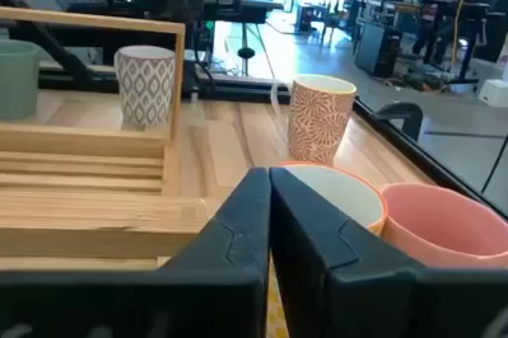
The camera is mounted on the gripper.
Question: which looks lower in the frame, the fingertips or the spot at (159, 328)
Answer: The spot at (159, 328).

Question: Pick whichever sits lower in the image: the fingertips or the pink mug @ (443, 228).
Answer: The pink mug @ (443, 228).

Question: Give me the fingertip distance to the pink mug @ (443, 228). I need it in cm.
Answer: 27 cm.

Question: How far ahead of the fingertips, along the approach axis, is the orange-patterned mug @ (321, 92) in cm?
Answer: 41 cm.

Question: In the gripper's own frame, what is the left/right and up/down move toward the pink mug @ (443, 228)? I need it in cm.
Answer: 15 cm to the right, then 14 cm down.

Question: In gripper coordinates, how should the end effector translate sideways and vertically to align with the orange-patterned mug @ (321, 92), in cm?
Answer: 10 cm to the right, then 11 cm down.

